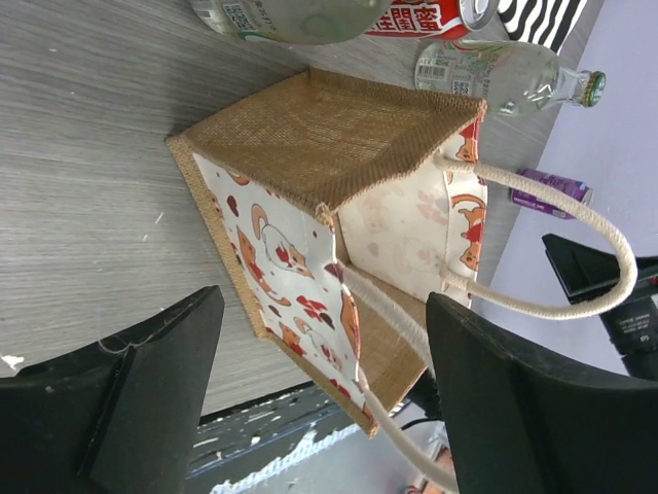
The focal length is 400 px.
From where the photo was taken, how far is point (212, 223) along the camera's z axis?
0.314 metres

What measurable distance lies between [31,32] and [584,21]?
779 millimetres

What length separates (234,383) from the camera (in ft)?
1.336

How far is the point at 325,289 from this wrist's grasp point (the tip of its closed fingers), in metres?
0.084

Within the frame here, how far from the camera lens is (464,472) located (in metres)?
0.106

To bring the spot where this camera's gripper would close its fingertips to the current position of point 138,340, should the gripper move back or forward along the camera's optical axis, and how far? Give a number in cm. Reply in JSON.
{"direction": "back", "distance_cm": 5.9}

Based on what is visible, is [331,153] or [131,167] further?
[131,167]

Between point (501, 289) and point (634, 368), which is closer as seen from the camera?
point (634, 368)

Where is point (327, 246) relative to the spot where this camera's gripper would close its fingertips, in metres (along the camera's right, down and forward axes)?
(0.002, -0.018, 0.044)

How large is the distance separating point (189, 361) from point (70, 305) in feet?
0.677

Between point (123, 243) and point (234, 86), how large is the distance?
0.445 feet

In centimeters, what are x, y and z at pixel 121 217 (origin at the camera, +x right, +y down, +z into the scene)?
(-13.9, -2.1, 26.9)

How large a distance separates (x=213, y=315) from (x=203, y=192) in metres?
0.183

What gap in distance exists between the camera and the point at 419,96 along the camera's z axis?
24.7cm

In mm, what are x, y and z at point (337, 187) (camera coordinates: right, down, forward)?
(4, -29, 190)

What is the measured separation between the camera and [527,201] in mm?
684

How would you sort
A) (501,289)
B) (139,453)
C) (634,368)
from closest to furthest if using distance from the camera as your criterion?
1. (139,453)
2. (634,368)
3. (501,289)

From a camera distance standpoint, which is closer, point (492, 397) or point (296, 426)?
point (492, 397)

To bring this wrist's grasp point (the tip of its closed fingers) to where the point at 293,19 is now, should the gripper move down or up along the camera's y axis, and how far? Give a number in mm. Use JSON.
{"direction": "up", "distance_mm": 125}

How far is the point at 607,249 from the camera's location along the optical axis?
0.722m

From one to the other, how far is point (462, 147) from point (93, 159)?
229mm

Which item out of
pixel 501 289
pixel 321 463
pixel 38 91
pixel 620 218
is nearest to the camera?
pixel 38 91

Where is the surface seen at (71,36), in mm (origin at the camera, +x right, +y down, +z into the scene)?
(-139, -115, 215)

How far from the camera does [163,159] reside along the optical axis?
27.4 cm

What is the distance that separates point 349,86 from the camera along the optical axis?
11.42 inches

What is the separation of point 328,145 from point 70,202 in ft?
0.530

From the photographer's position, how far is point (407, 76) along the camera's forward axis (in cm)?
41.2
